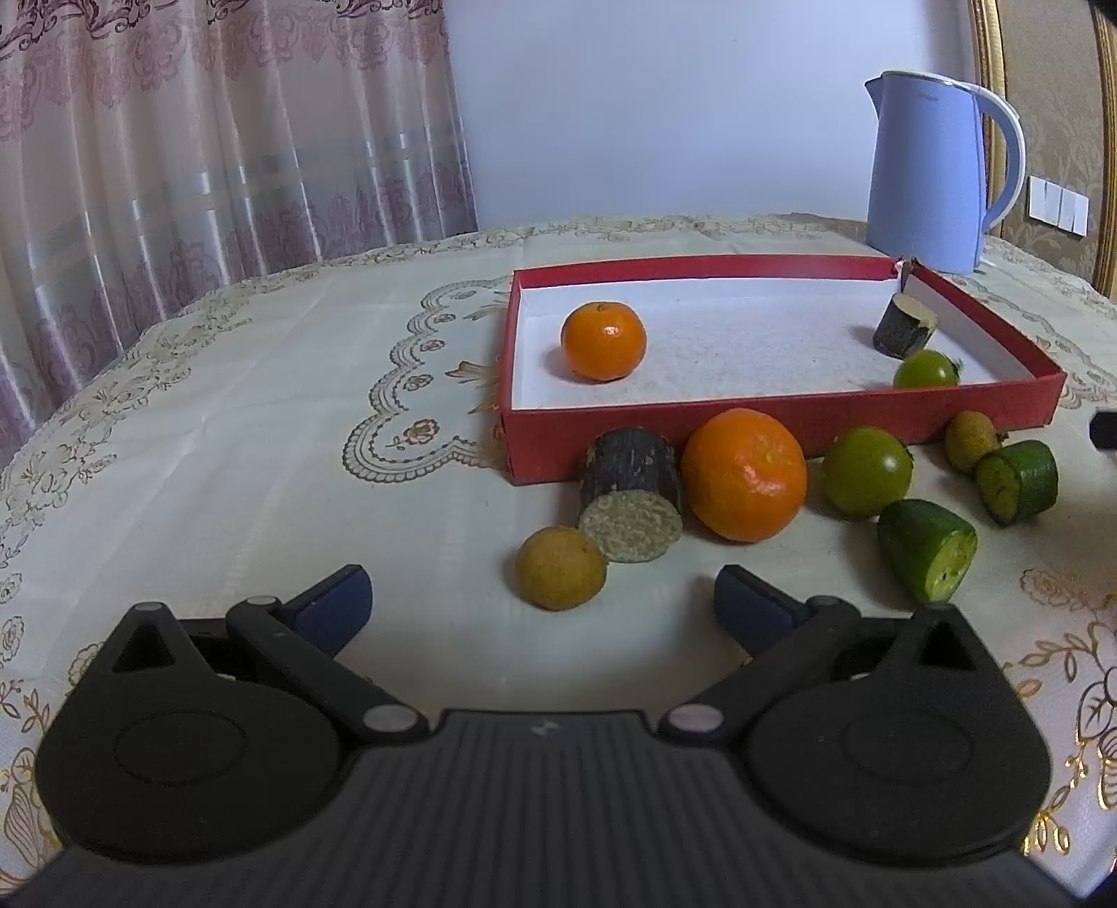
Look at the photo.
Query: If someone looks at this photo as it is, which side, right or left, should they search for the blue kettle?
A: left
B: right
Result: B
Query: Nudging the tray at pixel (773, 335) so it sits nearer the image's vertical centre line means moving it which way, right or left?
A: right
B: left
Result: B
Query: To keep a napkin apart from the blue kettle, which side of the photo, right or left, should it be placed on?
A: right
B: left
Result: B
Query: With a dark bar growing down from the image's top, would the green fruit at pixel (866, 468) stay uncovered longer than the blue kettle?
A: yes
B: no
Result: A
